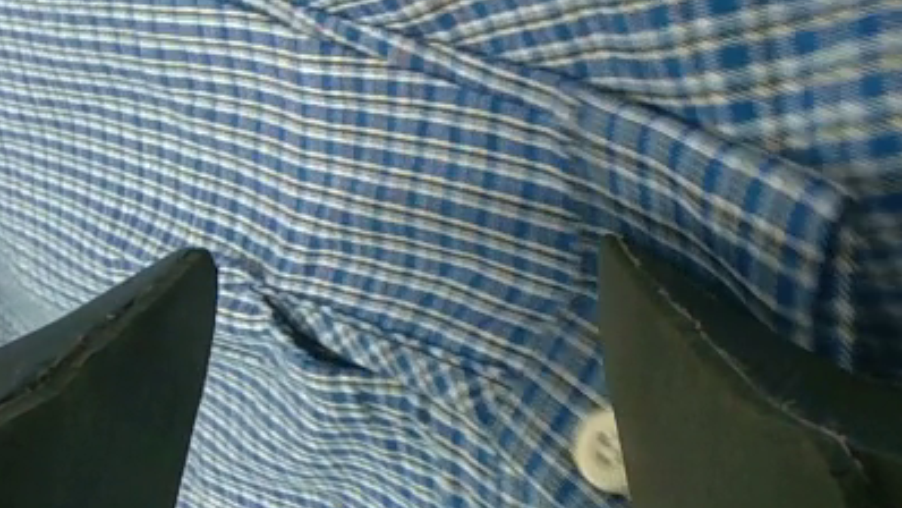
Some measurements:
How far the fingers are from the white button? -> around 0.045m
